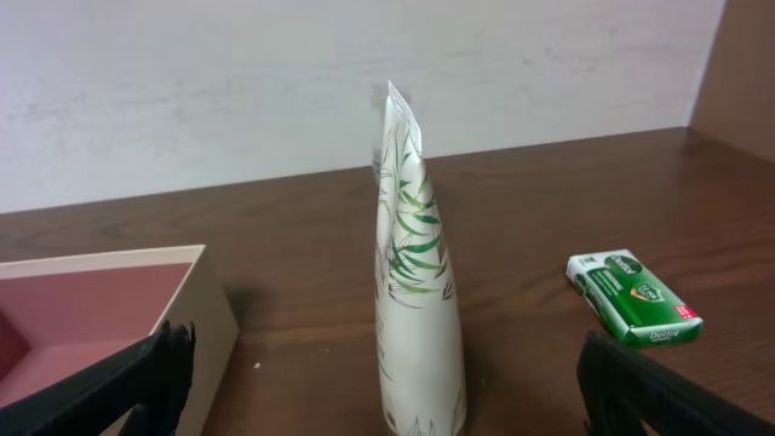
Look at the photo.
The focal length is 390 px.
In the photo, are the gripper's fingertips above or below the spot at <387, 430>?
above

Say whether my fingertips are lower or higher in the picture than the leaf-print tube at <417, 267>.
lower

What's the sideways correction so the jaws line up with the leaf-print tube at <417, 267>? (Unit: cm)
1.4 centimetres right

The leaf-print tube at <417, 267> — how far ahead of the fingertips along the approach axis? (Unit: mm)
70 millimetres

